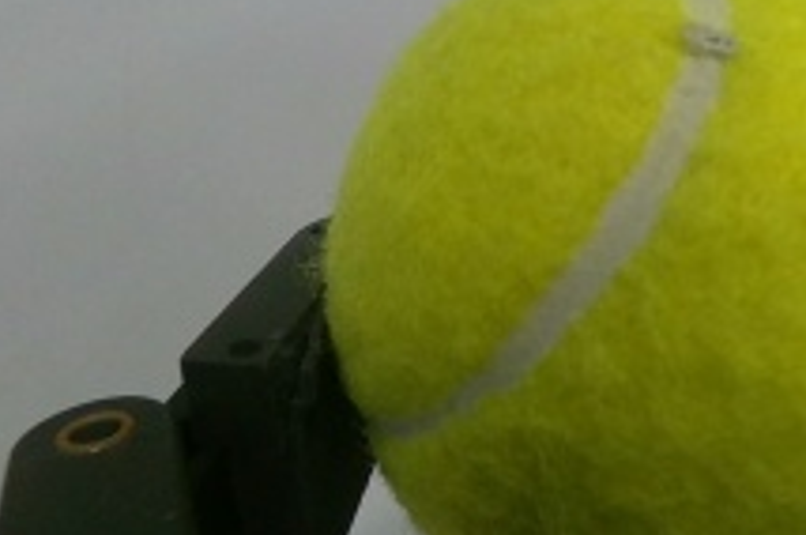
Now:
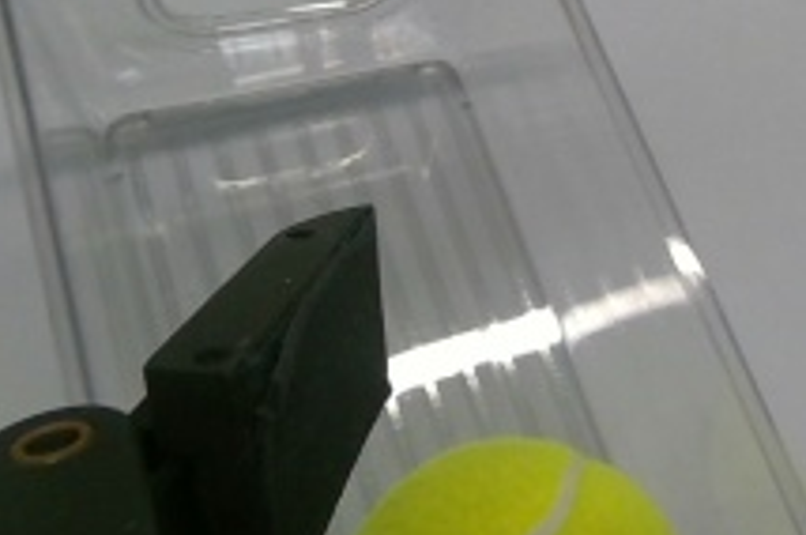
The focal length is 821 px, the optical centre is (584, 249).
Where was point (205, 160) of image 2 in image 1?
out of view
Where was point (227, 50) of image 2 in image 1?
out of view
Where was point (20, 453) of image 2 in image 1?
on the gripper
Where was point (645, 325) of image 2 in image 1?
hidden
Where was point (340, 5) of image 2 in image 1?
out of view
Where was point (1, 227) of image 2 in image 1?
out of view
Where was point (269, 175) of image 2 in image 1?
out of view
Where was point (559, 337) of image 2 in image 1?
out of view
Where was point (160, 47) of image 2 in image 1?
out of view
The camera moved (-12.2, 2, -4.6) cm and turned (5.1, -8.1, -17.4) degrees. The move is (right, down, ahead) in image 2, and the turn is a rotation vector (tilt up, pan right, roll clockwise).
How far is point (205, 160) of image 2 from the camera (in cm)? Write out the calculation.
Same point in image 1: out of view, so can't triangulate
Depth by eye ≈ 21.2 cm
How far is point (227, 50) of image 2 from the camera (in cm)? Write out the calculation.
Same point in image 1: out of view, so can't triangulate
Depth by eye ≈ 22.0 cm
